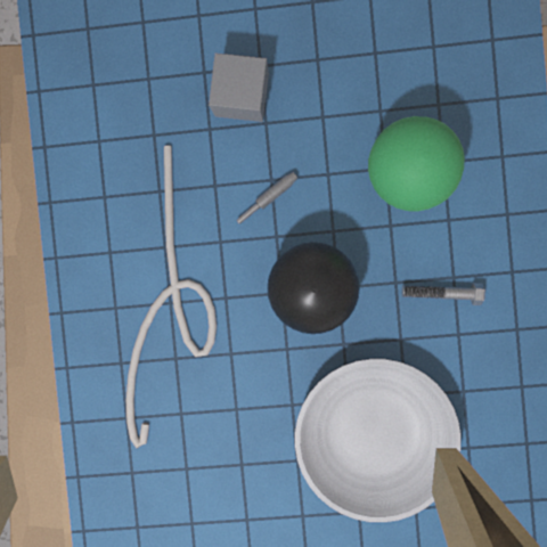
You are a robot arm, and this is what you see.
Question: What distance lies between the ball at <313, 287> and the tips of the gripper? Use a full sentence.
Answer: The gap between the jaw tips and the ball at <313, 287> is about 0.256m.

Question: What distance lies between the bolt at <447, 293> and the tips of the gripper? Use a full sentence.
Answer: The gap between the jaw tips and the bolt at <447, 293> is about 0.321m.

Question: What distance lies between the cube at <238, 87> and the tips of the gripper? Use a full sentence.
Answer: The gap between the jaw tips and the cube at <238, 87> is about 0.312m.

